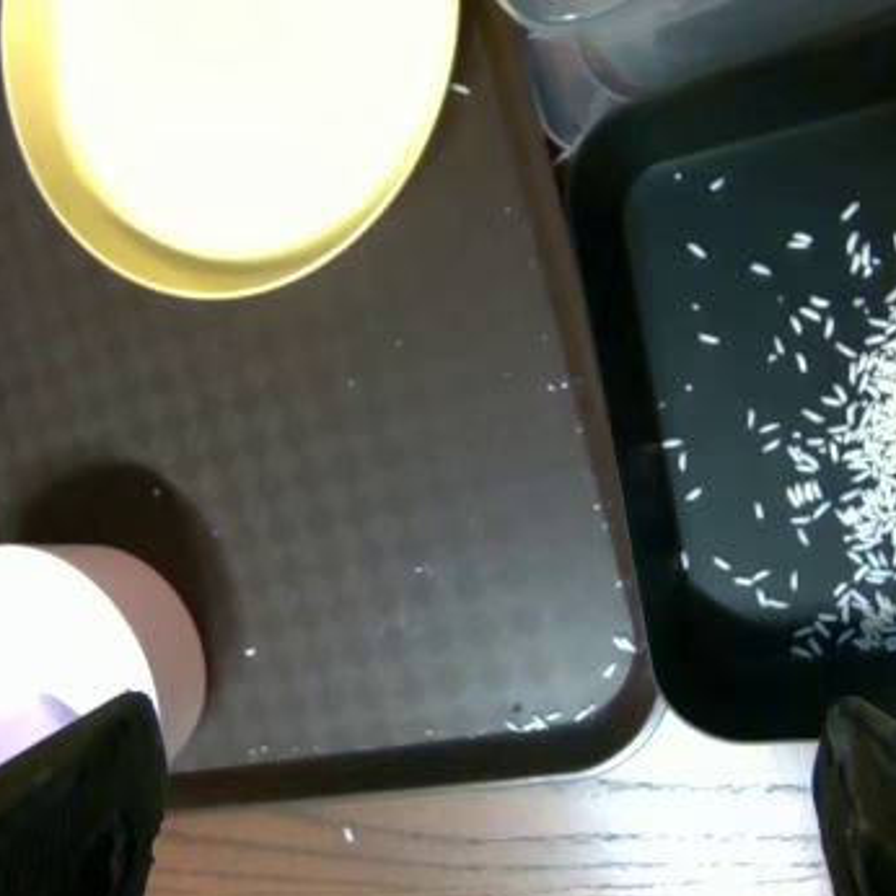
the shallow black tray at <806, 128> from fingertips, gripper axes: right by 3.8 in; up by 2.3 in; forward by 7.8 in
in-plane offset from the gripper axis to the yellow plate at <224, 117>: left by 3.8 in; up by 2.3 in
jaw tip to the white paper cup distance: 12.7 in
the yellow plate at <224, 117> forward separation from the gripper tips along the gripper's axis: 10.4 in
